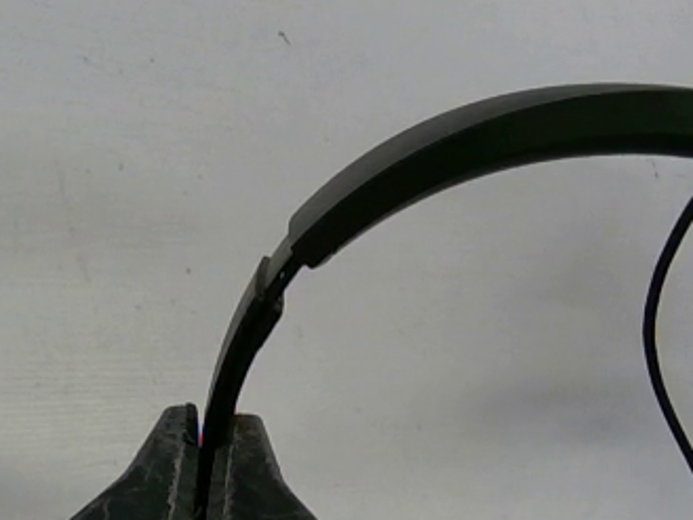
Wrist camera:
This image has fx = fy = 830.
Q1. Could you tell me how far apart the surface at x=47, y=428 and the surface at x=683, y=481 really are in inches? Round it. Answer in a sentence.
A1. The distance from the surface at x=47, y=428 to the surface at x=683, y=481 is 17 inches.

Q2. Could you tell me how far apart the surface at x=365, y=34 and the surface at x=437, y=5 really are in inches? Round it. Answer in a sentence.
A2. The distance from the surface at x=365, y=34 to the surface at x=437, y=5 is 3 inches.

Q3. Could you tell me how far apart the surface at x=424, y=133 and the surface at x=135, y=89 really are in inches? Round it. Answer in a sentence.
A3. The distance from the surface at x=424, y=133 to the surface at x=135, y=89 is 14 inches.

